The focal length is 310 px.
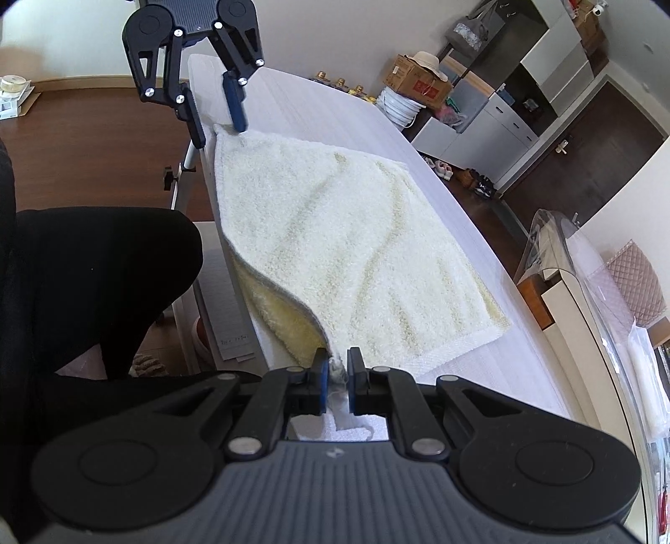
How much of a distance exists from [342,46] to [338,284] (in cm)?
199.1

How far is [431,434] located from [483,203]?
314.8 cm

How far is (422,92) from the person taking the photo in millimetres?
1754

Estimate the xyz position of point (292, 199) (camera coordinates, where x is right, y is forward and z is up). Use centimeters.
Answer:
(-3.6, 24.7, 6.9)

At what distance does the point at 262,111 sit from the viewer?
1.059ft

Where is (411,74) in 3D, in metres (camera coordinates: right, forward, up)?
(0.481, 1.618, 1.339)

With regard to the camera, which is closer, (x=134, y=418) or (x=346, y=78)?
(x=134, y=418)

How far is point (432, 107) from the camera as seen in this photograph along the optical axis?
1894mm

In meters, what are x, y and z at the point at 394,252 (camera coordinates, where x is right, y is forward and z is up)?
(0.052, 0.270, 0.027)

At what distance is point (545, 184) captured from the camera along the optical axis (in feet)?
8.800

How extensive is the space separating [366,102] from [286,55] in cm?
140.2

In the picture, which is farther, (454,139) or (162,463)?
(454,139)

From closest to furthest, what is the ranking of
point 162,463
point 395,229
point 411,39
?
point 162,463 → point 395,229 → point 411,39

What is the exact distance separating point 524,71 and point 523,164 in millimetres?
1214

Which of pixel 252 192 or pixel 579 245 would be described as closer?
pixel 252 192

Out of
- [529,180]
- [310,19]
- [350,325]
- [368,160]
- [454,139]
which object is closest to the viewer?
[350,325]

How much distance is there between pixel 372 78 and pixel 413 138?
1.779 feet

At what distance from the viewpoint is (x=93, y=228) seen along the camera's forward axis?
272 millimetres

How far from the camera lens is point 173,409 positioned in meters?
0.070

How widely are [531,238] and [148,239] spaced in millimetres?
588

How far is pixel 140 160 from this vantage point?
1025 mm

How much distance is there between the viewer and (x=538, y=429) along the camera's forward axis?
0.052 meters

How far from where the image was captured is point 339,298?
21.0 cm
